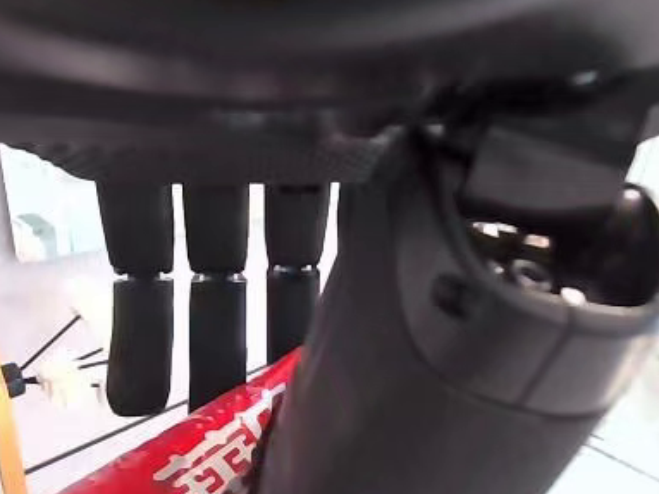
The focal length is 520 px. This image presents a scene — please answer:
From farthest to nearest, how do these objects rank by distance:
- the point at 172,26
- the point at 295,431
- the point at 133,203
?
the point at 133,203 → the point at 295,431 → the point at 172,26

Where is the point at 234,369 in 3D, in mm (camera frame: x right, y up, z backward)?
(-28, -36, -148)

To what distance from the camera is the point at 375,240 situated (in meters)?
0.063

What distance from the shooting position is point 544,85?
0.054 meters

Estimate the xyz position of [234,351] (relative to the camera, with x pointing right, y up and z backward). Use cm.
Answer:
(-2.8, -3.1, -14.7)

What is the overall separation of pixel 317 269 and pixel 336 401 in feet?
0.297

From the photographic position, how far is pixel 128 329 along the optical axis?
13.7 cm

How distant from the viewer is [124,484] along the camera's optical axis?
9.5 cm

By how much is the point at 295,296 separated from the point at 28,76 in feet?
0.368

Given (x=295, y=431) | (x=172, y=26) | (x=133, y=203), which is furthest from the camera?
(x=133, y=203)

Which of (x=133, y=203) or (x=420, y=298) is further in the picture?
(x=133, y=203)

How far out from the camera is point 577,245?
60 millimetres

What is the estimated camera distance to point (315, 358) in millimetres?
72

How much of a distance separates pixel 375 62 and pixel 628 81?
0.96 inches

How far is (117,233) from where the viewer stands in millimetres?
134

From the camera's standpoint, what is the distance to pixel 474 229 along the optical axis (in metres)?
0.058

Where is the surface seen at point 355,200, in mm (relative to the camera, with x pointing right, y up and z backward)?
(3, 6, -67)

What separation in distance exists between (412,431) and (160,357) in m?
0.097

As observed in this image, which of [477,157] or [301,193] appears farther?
[301,193]

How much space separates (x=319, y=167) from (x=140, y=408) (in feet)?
0.365

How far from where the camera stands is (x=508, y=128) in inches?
2.15
